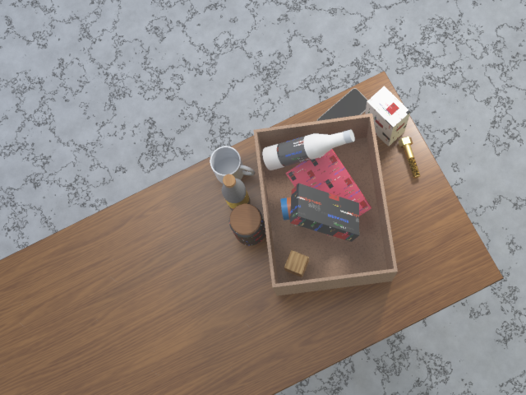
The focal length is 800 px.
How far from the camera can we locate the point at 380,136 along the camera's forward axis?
6.997 ft

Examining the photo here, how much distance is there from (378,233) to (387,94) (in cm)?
36.2

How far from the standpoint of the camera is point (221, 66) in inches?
116.46

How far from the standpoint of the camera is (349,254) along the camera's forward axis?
207.7 cm

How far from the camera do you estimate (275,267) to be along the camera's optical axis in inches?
80.86

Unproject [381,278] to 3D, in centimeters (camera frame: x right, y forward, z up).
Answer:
(29.5, 198.0, -20.1)

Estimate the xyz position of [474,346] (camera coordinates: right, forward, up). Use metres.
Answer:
(0.704, 2.648, -0.496)

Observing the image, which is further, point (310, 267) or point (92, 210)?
point (92, 210)

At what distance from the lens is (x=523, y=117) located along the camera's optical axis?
282.1 cm

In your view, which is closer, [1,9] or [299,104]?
[299,104]

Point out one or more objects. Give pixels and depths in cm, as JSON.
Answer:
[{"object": "box", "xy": [387, 115], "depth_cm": 199.3}, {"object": "bottle", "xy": [234, 192], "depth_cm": 196.4}]

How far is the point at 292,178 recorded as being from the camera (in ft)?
6.641

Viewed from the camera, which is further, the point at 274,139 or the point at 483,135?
the point at 483,135

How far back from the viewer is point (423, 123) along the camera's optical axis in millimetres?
2844

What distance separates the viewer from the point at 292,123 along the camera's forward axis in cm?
217.8

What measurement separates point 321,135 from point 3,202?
145.3 centimetres

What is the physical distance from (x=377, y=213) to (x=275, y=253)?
0.944 feet

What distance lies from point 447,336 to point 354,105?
945 millimetres
